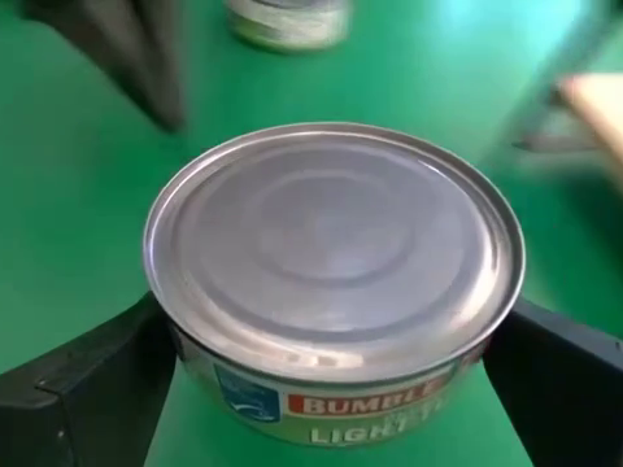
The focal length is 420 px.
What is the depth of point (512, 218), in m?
0.10
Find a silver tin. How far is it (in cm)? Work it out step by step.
Pixel: (331, 271)
Endpoints: (193, 161), (457, 375)
Apparent span = sqrt((457 - 193)**2 + (375 - 161)**2) = 340 px
Physical span ~ 7.6 cm
Distance = focal length * physical span / apparent span = 420 * 7.6 / 340 = 9.4 cm
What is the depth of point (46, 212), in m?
0.20
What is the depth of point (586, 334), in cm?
7.8
